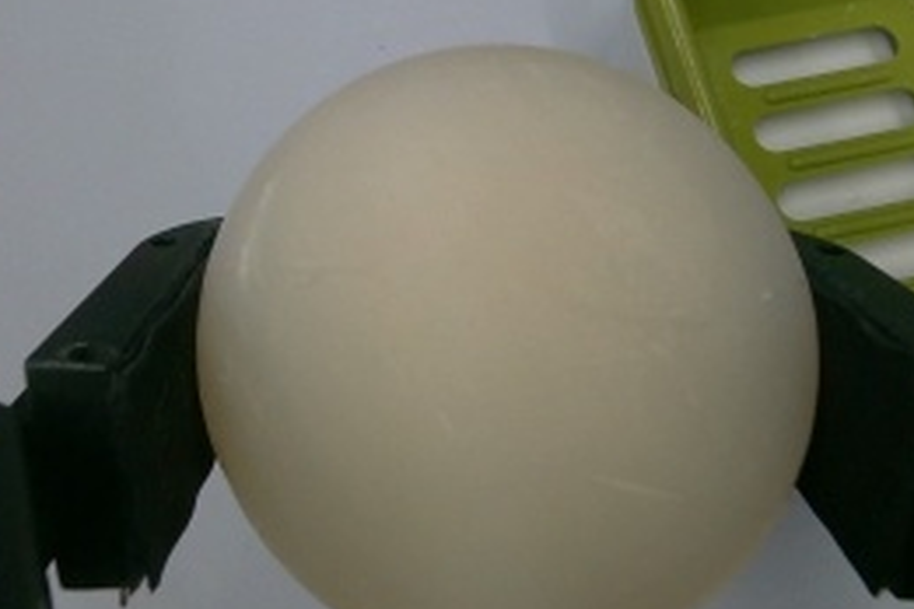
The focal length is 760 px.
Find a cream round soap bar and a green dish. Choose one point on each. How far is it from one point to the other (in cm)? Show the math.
Cream round soap bar: at (509, 334), depth ≈ 7.0 cm
Green dish: at (880, 36), depth ≈ 18.9 cm
Offset in the image plane ≈ 12.2 cm
Depth offset = 18.9 - 7.0 = 11.9 cm
Straight-line distance = √(offset in the image plane² + depth offset²) = √(12.2² + 11.9²) = 17.0 cm
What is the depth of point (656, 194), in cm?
7.3
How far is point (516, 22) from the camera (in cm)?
20.3
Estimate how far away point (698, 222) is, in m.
0.073
